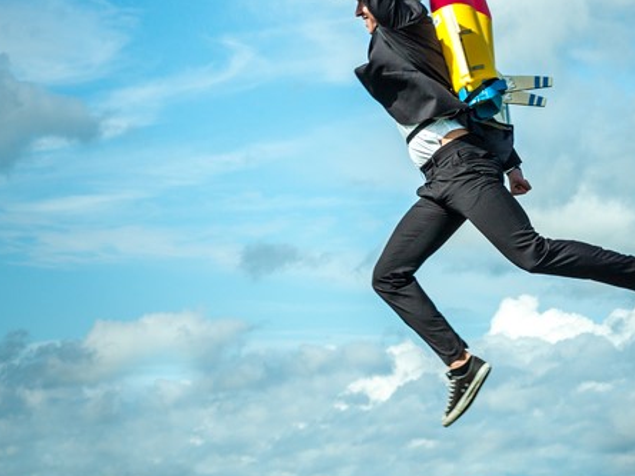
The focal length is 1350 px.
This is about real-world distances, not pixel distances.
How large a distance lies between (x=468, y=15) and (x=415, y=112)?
0.63 metres

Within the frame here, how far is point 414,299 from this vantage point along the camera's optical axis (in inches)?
293

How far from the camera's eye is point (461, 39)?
7363 millimetres

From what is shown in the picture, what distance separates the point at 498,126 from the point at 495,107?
129mm

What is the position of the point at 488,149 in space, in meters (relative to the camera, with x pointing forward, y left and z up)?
(7.45, -0.94, 0.49)

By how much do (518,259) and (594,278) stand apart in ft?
1.49

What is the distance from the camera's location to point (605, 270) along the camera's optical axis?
7277 millimetres

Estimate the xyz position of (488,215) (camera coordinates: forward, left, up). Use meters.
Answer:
(7.16, -0.90, 0.12)

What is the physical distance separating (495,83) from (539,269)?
1.05 metres

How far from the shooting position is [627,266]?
24.0 ft

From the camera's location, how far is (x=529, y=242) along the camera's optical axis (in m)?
7.16

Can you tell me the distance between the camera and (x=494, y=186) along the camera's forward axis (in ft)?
23.7

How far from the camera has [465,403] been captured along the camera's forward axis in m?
7.37

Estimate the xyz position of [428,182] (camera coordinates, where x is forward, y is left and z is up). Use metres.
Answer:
(7.35, -0.60, 0.31)

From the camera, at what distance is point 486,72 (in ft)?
24.4

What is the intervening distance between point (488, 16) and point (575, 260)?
1.46m

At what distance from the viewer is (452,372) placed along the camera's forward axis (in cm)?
740
